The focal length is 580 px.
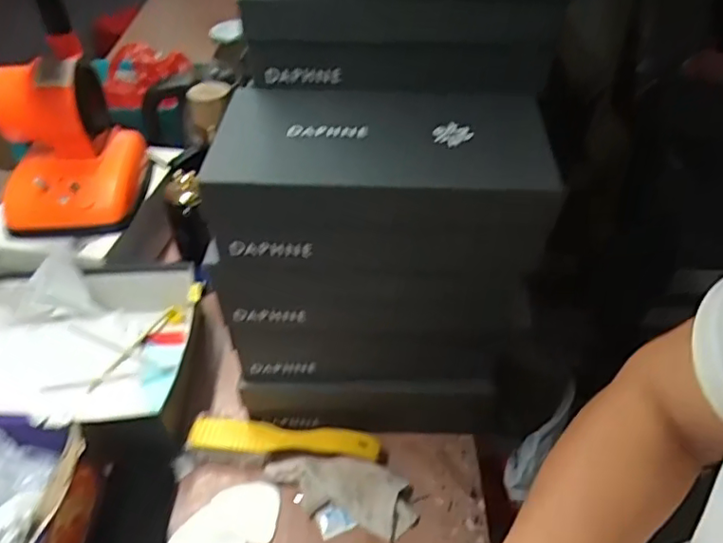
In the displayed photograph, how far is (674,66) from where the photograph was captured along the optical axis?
3.516ft

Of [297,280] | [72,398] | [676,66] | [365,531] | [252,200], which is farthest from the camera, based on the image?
[676,66]

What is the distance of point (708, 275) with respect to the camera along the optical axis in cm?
95.7

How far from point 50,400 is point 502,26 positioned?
691mm

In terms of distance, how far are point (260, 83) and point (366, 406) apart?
393 millimetres

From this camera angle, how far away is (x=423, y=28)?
0.491m

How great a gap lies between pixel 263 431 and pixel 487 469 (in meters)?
0.342

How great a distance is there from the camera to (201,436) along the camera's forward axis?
0.700 m

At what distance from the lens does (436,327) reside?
1.994 feet

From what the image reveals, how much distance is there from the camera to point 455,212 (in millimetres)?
472

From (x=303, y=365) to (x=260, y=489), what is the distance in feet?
0.518

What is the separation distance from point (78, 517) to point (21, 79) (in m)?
0.568

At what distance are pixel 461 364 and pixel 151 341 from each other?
0.453m

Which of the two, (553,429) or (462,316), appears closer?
(462,316)

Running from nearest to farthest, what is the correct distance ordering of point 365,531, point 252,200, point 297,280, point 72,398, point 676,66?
point 252,200 → point 297,280 → point 365,531 → point 72,398 → point 676,66

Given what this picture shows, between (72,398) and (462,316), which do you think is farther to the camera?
(72,398)

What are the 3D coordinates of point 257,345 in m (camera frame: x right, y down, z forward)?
(-0.113, 0.080, 0.636)

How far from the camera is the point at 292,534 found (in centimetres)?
64.8

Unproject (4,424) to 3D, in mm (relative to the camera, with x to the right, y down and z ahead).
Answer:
(-354, 152, 578)

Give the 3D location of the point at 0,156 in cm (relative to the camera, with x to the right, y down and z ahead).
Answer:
(-66.5, -21.2, 107.4)

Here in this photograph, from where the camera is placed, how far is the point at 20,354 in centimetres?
75.5

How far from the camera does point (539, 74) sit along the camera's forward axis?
28.60 inches

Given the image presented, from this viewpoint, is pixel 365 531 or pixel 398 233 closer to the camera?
pixel 398 233
